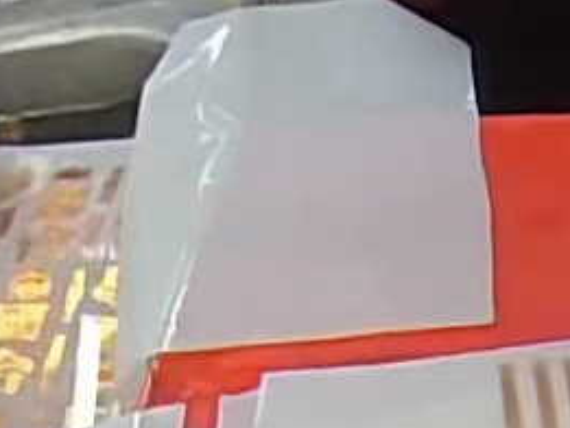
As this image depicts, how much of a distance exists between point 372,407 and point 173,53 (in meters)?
0.360

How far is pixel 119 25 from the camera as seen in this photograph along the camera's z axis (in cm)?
83.7

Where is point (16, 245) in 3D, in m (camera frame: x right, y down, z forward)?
(-0.153, 0.018, 0.742)

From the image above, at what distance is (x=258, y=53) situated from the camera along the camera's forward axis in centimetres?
78.9

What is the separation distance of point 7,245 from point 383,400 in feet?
1.061

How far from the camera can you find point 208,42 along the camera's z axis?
2.579 feet

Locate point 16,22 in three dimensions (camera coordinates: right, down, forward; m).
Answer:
(-0.181, -0.130, 0.863)

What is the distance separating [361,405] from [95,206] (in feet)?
1.004

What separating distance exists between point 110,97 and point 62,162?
0.053 meters

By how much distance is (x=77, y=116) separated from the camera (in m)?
0.825

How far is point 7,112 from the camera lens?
831mm

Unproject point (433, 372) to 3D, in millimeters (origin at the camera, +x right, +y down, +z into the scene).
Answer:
(60, 64, 501)

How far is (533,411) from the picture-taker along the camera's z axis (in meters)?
0.477

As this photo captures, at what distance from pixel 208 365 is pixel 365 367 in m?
0.068

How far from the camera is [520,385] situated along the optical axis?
19.19 inches

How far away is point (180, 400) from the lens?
20.62 inches

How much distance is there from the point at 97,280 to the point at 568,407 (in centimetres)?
30.3

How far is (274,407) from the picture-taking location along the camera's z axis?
50.0cm
